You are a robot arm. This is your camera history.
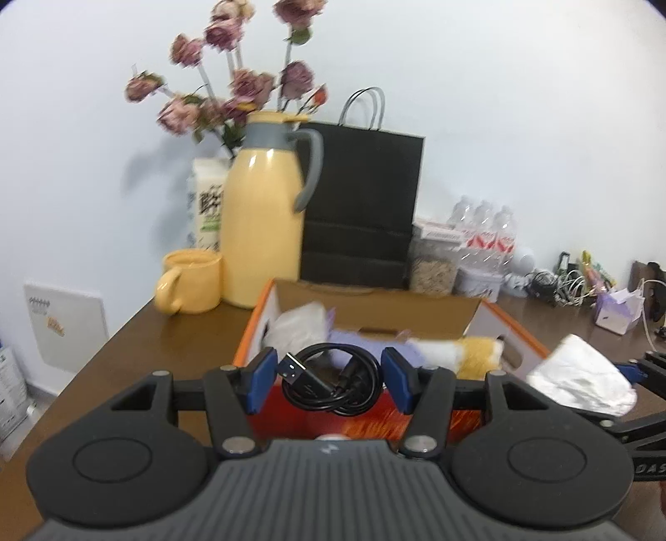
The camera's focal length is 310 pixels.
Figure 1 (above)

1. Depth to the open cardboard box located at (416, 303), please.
About 17.6 inches
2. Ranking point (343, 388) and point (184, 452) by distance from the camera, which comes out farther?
Point (343, 388)
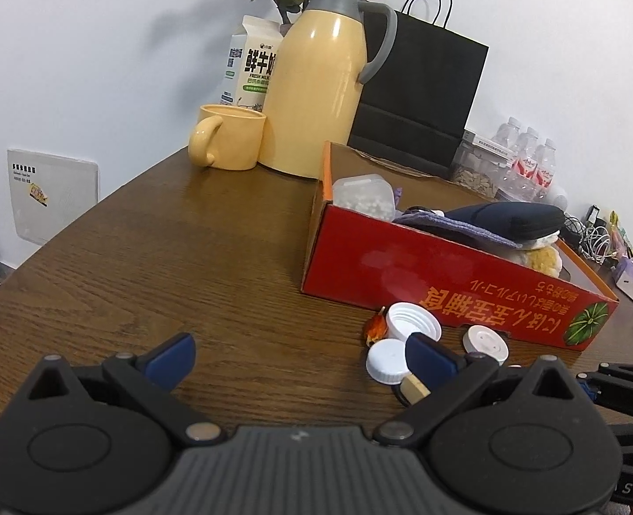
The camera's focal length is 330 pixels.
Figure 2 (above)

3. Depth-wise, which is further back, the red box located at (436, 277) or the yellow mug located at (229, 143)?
The yellow mug
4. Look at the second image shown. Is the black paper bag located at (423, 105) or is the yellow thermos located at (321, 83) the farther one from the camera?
The black paper bag
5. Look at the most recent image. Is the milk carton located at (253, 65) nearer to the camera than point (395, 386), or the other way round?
Point (395, 386)
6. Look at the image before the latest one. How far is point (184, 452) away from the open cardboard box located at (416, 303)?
About 16.7 inches
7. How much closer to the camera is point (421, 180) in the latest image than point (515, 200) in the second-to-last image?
12.1 inches
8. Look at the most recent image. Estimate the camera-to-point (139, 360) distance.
About 3.7 inches
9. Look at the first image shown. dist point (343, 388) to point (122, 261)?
About 32.3 inches
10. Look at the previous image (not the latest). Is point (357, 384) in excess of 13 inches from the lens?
Nope
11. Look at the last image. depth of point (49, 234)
About 31.8 inches
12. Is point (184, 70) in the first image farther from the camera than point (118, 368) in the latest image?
Yep
